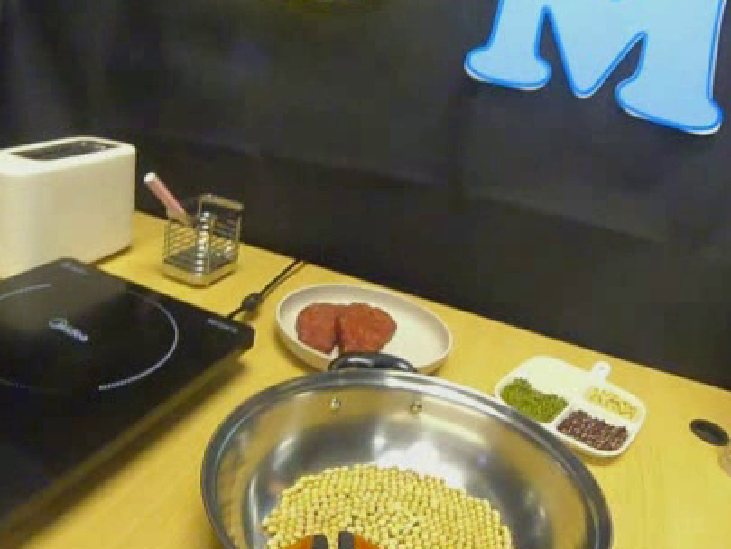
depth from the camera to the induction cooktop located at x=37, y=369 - 39 centimeters
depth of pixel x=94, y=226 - 70 centimeters
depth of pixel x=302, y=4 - 81 centimeters
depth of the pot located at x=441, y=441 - 45 centimeters
